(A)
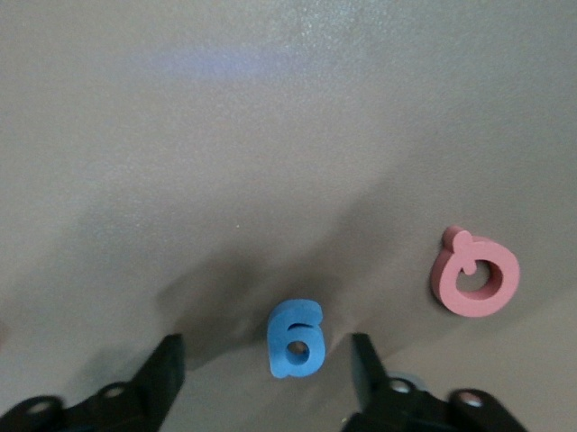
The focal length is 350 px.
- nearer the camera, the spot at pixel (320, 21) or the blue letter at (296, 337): the spot at pixel (320, 21)
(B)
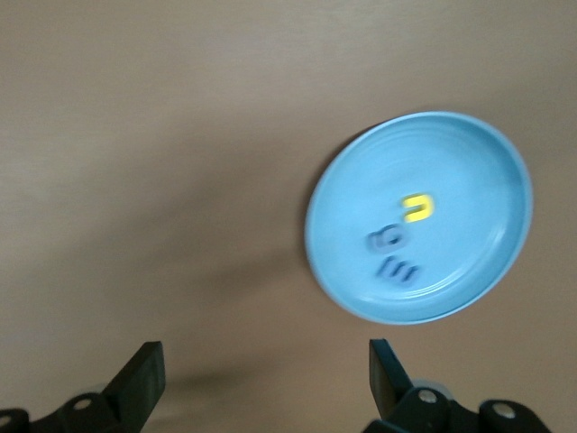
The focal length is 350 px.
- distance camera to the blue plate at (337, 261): 32.7 cm
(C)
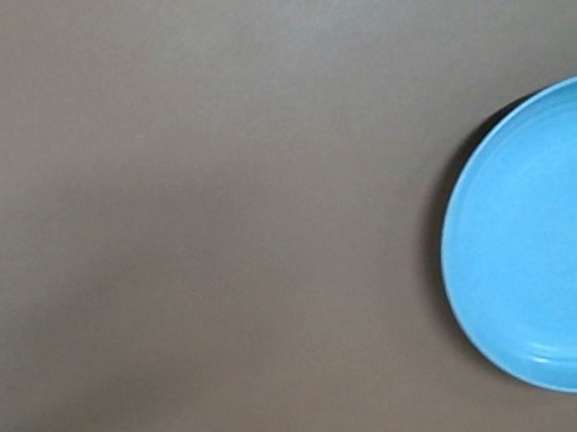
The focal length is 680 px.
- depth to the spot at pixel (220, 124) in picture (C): 41.0 cm
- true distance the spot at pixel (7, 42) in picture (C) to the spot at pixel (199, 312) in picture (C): 20.1 cm
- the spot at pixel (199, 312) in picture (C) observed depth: 42.8 cm
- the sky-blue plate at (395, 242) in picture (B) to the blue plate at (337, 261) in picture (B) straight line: 5.8 cm
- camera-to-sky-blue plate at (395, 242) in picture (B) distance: 32.8 cm
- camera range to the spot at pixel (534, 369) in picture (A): 15.8 cm
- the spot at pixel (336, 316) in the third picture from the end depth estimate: 15.0 cm
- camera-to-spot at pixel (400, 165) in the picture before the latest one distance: 30.5 cm
